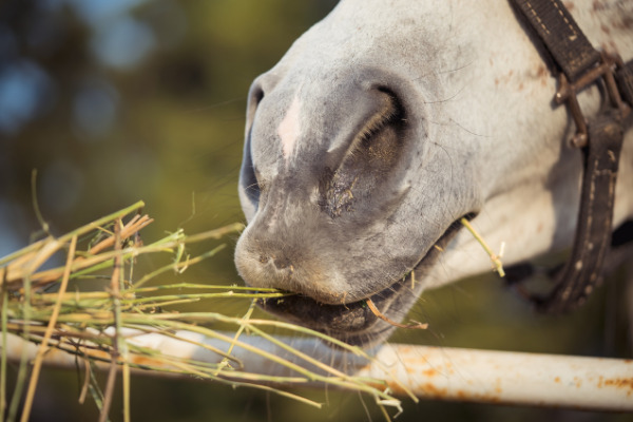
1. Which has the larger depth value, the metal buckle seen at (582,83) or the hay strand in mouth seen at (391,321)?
metal buckle
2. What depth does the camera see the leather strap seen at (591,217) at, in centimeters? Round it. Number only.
50
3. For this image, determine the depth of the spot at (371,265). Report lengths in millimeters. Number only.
399
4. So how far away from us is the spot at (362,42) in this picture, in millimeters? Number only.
423
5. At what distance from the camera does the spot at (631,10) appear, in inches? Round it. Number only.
19
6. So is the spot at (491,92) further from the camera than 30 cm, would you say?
yes
